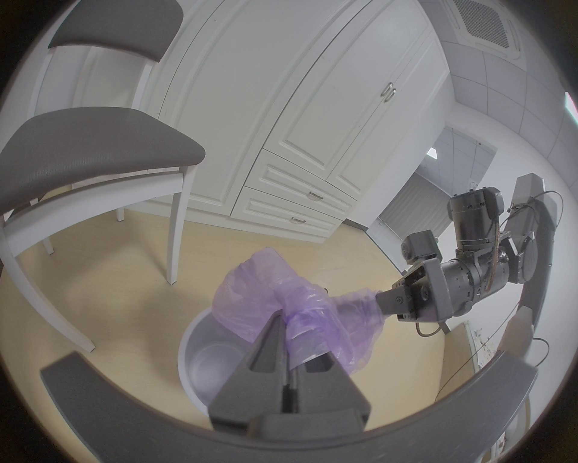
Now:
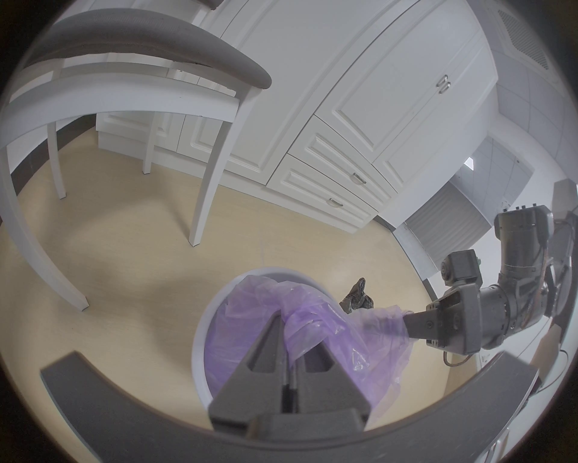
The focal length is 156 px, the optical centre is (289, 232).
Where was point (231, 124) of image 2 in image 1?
[180, 193]
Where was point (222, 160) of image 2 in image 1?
[180, 217]
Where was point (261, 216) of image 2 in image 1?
[229, 245]
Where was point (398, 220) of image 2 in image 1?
[369, 218]
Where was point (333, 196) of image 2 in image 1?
[294, 215]
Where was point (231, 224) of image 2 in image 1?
[202, 258]
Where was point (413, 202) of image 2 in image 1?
[380, 201]
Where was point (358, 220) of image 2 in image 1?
[323, 231]
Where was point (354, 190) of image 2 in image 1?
[313, 206]
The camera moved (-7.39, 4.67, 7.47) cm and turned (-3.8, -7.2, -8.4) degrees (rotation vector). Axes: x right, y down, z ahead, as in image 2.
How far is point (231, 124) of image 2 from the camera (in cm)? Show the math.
In image 1: (180, 193)
Lens distortion: too large to triangulate
Depth ~ 21.1 cm
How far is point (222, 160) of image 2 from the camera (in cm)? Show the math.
In image 1: (180, 217)
Lens distortion: too large to triangulate
Depth ~ 25.8 cm
